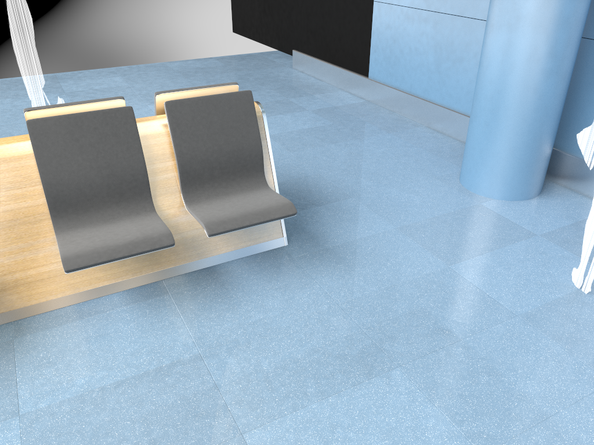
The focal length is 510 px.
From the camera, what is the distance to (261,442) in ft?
6.29

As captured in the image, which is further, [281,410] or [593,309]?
[593,309]

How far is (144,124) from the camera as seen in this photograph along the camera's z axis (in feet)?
8.87

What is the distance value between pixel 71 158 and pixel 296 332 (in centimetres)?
137

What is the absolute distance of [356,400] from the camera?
2.09 m

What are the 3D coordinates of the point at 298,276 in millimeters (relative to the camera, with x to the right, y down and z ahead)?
(8, 297, 2844)

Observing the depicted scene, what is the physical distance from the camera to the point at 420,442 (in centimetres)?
192

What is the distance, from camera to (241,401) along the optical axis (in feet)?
6.83

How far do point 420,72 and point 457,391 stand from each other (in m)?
3.62

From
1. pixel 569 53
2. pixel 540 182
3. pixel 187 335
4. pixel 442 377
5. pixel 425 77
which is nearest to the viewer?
pixel 442 377

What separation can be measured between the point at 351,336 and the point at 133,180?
1.34 m

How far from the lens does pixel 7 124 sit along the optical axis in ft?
16.6

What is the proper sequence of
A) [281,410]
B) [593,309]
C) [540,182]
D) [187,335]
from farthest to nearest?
[540,182], [593,309], [187,335], [281,410]

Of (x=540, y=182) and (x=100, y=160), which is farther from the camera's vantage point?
(x=540, y=182)

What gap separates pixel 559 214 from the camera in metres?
3.47

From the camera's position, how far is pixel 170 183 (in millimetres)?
2772

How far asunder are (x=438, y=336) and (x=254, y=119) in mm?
1504

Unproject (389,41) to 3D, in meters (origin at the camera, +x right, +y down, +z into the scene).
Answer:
(0.95, -1.87, 5.30)

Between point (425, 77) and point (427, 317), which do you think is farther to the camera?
point (425, 77)

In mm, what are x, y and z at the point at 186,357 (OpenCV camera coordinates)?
(-493, 604, 2295)

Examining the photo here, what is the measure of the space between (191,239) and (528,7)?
7.90 ft

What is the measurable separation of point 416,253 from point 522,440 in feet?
4.25

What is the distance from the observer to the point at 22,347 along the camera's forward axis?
235cm
